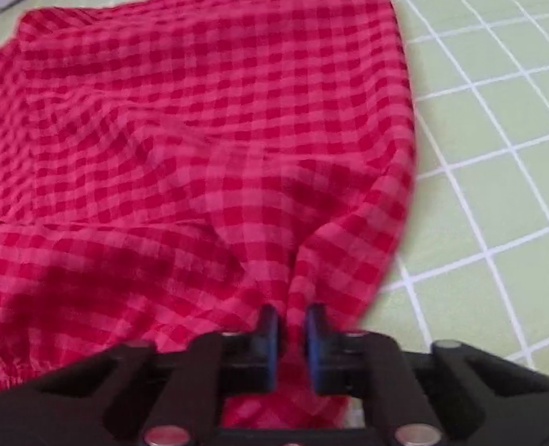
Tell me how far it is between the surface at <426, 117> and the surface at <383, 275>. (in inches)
3.6 inches
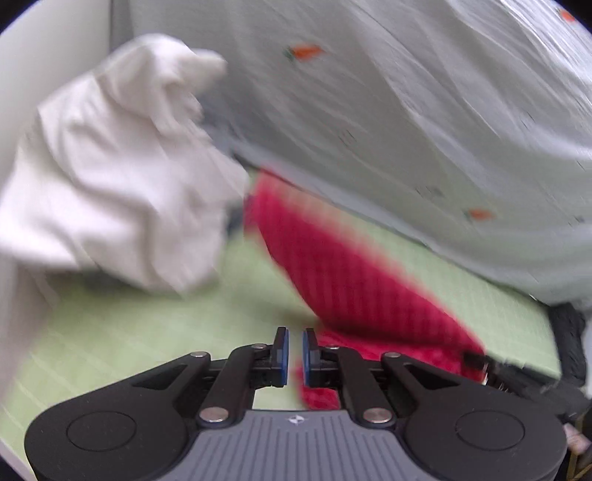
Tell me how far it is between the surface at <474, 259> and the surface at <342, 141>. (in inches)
16.3 inches
